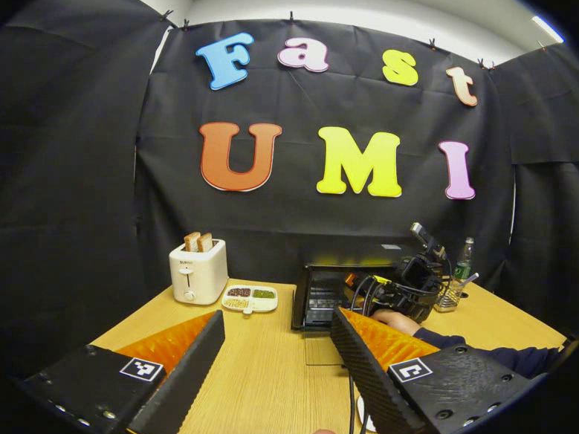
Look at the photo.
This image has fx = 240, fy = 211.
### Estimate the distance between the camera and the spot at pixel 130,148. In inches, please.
roughly 26.4 inches

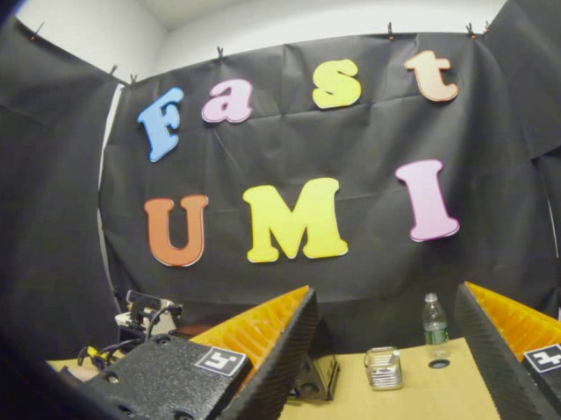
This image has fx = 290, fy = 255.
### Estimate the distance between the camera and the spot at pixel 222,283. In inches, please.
roughly 39.1 inches

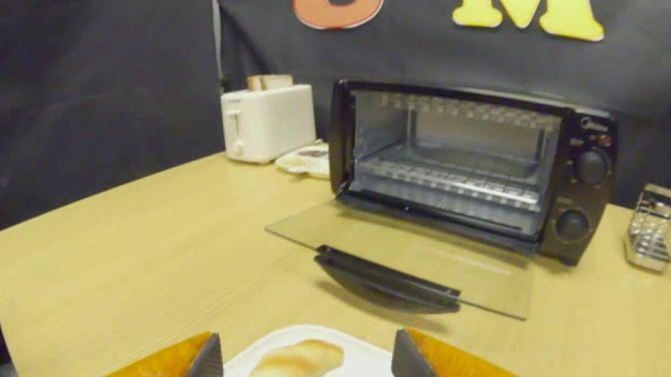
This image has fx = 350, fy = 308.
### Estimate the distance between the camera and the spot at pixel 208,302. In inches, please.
roughly 11.7 inches

